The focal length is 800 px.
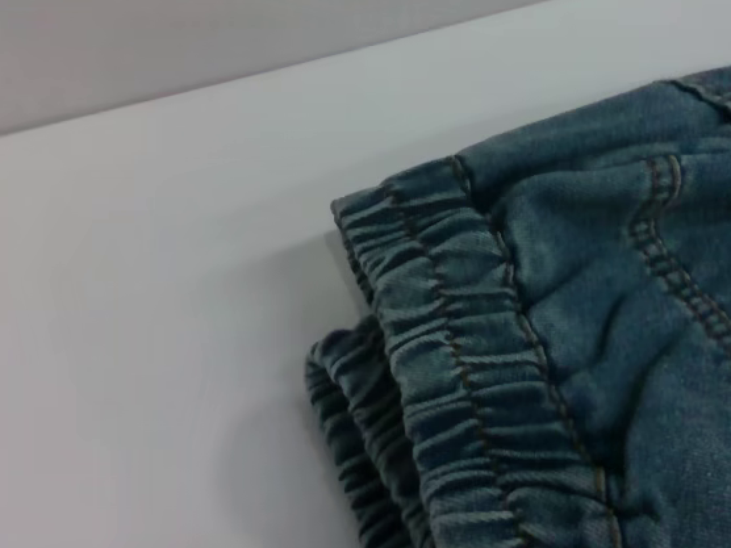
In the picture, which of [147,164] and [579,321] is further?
[147,164]

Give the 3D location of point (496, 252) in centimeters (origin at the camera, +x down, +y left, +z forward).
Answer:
(-0.6, -3.5, 21.5)

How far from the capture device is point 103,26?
0.945 ft

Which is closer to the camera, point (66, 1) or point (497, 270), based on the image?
point (497, 270)

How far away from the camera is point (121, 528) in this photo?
0.735 ft

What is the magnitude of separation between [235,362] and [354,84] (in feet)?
0.442

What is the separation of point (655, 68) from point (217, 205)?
0.604 ft

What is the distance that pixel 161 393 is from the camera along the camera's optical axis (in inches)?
9.79

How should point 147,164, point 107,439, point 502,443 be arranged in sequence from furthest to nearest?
point 147,164 > point 107,439 > point 502,443

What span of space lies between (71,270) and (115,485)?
83 mm

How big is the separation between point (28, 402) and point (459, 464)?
14.0cm

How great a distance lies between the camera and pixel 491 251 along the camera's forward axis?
215 millimetres

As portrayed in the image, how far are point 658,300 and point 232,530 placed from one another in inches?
5.17

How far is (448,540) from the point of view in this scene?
7.16 inches

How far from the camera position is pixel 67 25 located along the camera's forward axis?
28.3 centimetres

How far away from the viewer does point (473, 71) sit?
0.332 m

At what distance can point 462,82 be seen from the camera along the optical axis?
328 mm

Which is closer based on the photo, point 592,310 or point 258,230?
point 592,310

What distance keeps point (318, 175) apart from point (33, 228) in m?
0.106

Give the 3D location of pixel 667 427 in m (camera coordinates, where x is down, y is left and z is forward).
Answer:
(0.036, -0.071, 0.194)

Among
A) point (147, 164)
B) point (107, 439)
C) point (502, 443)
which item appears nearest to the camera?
point (502, 443)

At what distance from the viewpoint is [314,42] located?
12.99 inches

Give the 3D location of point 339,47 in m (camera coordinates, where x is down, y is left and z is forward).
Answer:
(-0.095, 0.011, 0.337)
